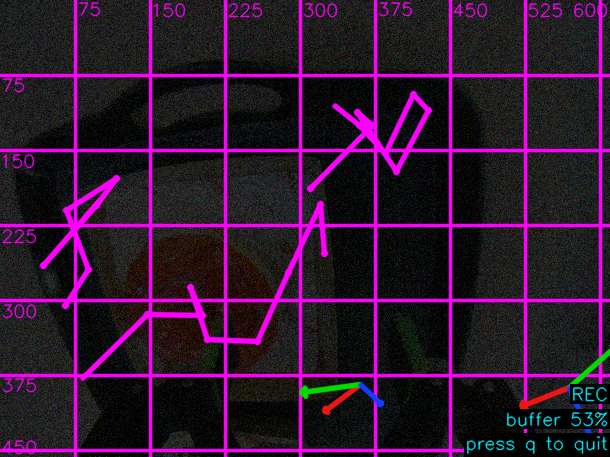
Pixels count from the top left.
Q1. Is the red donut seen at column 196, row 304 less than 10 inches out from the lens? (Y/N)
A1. Y.

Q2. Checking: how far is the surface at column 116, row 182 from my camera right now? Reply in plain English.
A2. The surface at column 116, row 182 lies at roughly 7.0 inches from the camera.

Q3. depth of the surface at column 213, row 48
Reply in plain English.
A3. The distance from the camera to the surface at column 213, row 48 is 6.6 inches.

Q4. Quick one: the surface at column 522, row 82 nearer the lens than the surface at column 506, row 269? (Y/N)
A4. Y.

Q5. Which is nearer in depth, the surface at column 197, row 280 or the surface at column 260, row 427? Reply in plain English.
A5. Comparing the surface at column 197, row 280 with the surface at column 260, row 427, the nearer to the camera is the surface at column 197, row 280.

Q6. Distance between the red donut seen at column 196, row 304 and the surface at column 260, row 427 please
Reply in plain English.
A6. Taking depth into account, the red donut seen at column 196, row 304 and the surface at column 260, row 427 are 4.9 inches apart.

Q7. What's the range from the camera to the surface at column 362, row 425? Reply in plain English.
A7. The camera sees the surface at column 362, row 425 at a depth of 10.1 inches.

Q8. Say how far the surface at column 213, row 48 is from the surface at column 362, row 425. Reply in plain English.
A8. The actual distance between the surface at column 213, row 48 and the surface at column 362, row 425 is close to 11.6 inches.

